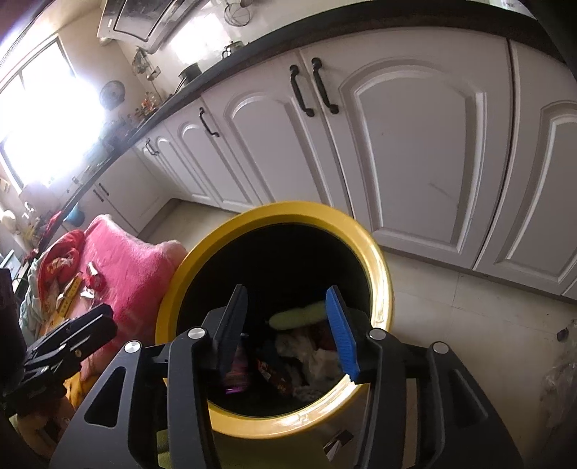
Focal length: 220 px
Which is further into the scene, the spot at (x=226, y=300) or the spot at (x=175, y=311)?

The spot at (x=226, y=300).

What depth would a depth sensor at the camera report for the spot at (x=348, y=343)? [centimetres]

7.6 cm.

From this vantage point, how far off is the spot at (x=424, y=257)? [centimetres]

62.3 cm.

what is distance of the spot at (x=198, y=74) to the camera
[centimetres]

93.3 cm.

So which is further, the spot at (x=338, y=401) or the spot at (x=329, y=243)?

The spot at (x=329, y=243).

